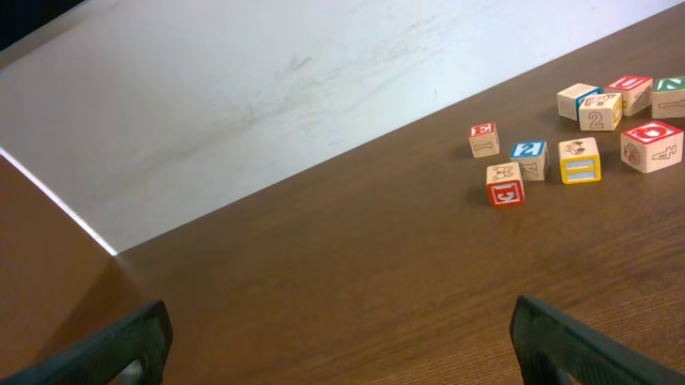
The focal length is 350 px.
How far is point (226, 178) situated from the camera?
645 mm

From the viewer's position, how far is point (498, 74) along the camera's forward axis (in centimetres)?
57.9

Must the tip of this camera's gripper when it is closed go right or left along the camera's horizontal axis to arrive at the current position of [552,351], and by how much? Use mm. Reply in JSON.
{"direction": "right", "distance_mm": 48}

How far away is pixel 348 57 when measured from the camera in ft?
1.82

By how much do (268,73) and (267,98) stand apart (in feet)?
0.14

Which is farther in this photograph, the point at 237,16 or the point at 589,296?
the point at 237,16

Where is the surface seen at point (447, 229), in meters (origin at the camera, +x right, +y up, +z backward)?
(0.105, -0.036, -0.350)

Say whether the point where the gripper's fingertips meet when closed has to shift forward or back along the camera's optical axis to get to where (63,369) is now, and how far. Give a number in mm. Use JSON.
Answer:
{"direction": "back", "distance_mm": 35}

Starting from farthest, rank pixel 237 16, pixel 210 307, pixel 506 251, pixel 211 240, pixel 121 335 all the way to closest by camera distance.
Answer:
pixel 211 240 > pixel 237 16 > pixel 210 307 > pixel 506 251 > pixel 121 335

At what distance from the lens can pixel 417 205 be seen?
402 millimetres

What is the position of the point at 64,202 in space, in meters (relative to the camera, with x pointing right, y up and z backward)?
(-0.534, -0.018, -0.658)

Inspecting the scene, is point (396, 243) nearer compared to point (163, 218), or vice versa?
point (396, 243)

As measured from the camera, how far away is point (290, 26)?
527 millimetres

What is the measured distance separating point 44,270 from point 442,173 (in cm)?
67.0

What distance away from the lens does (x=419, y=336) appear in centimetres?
26.9

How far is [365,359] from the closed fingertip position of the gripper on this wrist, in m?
0.20

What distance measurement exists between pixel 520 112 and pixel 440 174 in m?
0.16

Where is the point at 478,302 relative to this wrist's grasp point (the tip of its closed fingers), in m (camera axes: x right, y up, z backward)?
(0.106, -0.051, -0.175)

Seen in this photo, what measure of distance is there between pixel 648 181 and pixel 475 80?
1.119 ft

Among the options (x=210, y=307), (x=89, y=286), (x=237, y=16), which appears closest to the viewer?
(x=210, y=307)

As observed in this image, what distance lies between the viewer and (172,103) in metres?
0.58

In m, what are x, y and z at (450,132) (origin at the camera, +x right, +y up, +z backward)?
(0.158, 0.091, -0.516)

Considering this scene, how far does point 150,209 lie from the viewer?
670 mm

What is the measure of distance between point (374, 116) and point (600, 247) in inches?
16.09

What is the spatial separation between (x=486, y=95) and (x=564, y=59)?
0.13 metres

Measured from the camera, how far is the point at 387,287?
0.32m

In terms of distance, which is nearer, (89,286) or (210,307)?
(210,307)
